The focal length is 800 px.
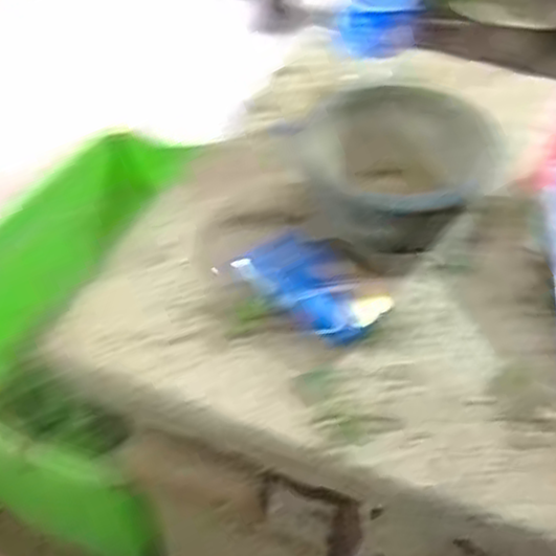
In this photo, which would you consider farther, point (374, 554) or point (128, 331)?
point (374, 554)

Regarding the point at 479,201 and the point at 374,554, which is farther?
the point at 374,554

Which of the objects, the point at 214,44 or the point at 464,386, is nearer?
the point at 464,386

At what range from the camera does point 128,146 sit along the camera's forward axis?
4.009 feet

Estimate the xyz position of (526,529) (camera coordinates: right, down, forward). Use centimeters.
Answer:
(14.4, 14.6, 46.0)

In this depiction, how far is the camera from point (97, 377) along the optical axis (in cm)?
55.0

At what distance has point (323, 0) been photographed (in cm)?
213.3

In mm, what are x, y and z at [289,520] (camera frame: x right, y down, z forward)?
(11, 219, 721)

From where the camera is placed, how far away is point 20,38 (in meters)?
1.93

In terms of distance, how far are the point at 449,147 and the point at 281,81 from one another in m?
0.21

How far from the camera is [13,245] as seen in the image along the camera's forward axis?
3.474ft

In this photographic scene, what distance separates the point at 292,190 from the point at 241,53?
5.016 feet

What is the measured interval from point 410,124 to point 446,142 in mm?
34

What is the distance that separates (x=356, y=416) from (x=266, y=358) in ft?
0.25

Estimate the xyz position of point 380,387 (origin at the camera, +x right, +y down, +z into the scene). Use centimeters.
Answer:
(6.8, 7.3, 52.7)

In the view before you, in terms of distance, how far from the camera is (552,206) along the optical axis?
55.7 cm

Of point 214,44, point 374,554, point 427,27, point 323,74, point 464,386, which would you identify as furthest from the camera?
point 214,44

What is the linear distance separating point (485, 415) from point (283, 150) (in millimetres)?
296

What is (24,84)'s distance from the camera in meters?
1.85

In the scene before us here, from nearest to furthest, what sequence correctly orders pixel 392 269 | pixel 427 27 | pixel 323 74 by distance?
pixel 392 269, pixel 323 74, pixel 427 27

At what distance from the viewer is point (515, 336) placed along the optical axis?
1.838 feet

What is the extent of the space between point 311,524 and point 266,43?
5.388ft

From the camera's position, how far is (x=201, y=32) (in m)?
2.31
